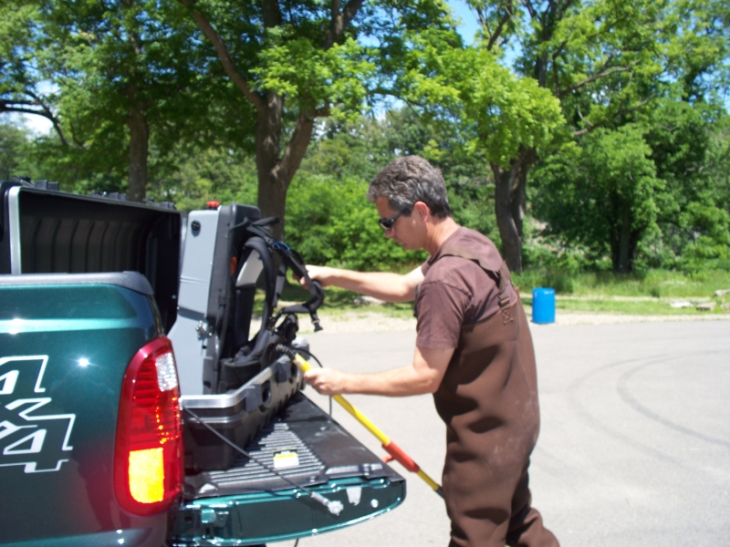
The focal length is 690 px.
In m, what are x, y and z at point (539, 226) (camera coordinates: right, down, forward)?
(9.65, -2.59, 38.06)

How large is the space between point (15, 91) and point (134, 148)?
368 centimetres

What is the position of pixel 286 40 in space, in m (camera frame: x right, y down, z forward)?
(-1.76, -5.20, 15.38)

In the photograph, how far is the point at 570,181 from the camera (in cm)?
2517

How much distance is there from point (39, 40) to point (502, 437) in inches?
768

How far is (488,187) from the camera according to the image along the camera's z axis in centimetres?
3384

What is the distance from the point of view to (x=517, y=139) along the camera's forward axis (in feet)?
48.1

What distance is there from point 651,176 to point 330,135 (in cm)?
3475

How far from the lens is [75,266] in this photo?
369 centimetres

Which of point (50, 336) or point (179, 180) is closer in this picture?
point (50, 336)

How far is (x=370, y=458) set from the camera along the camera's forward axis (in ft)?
9.77

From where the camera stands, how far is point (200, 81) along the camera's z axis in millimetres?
17891

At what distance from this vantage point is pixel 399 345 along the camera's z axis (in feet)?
34.7

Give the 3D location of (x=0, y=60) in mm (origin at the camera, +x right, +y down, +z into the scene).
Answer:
(-9964, -5824, 18844)

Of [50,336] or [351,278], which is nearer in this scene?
[50,336]

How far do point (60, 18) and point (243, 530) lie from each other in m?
17.6

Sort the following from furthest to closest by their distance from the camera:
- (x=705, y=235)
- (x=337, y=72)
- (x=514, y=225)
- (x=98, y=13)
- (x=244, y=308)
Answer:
(x=705, y=235)
(x=514, y=225)
(x=98, y=13)
(x=337, y=72)
(x=244, y=308)

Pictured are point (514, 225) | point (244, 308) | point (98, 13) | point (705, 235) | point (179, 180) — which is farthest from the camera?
point (179, 180)

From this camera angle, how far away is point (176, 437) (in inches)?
88.0

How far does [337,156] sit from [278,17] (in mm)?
32361

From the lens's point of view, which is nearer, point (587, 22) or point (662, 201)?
point (587, 22)

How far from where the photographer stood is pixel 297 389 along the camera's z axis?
4.03 metres

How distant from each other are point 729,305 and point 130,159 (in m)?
15.8
